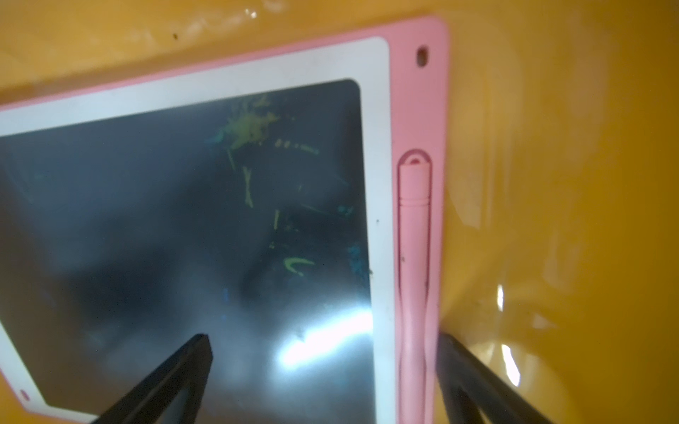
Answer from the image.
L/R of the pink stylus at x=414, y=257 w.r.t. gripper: Right
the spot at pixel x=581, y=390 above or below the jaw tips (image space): Below
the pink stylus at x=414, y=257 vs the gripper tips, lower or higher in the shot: Higher
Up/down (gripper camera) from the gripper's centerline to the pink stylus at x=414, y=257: Up
